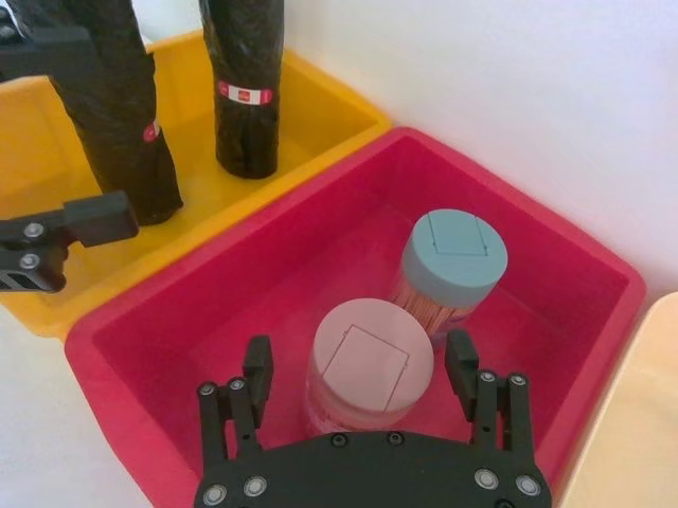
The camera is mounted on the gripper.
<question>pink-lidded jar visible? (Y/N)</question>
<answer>Y.</answer>
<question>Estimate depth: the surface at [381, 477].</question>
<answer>Approximately 3.8 in.</answer>
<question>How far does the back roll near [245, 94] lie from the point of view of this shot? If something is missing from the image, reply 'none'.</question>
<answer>Approximately 10.4 in.</answer>
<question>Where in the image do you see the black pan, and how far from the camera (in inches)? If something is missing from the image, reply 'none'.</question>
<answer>none</answer>
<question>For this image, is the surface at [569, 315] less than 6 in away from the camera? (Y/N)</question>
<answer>N.</answer>
